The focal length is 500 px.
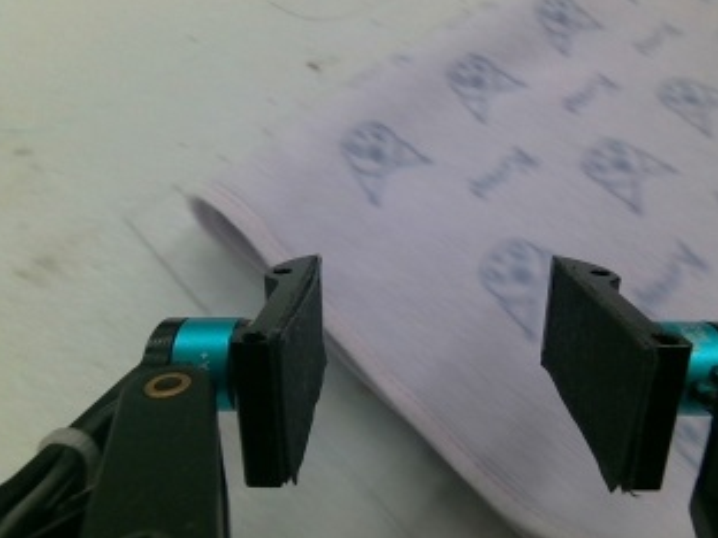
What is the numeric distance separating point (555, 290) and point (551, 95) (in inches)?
4.84

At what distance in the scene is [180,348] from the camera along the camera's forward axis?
0.258 ft

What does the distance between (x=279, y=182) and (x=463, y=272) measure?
0.194 ft

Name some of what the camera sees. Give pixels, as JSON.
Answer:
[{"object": "stacked layers", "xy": [245, 231]}]

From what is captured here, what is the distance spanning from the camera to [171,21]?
0.23 metres

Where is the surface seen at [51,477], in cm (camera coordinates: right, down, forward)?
(-3.5, 2.4, 5.9)

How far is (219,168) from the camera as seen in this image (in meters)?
0.18

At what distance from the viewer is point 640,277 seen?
0.503ft

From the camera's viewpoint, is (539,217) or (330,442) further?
(539,217)

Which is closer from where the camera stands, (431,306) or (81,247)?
(431,306)

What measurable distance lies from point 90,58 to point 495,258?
0.19 meters

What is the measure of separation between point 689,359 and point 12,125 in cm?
22.8

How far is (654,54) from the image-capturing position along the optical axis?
21.3 centimetres

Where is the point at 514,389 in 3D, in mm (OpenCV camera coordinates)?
(43, 33, 135)

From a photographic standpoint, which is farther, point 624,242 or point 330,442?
point 624,242

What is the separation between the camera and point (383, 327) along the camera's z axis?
5.25 inches

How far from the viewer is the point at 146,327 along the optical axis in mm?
148

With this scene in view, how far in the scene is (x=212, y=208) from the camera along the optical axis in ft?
0.46
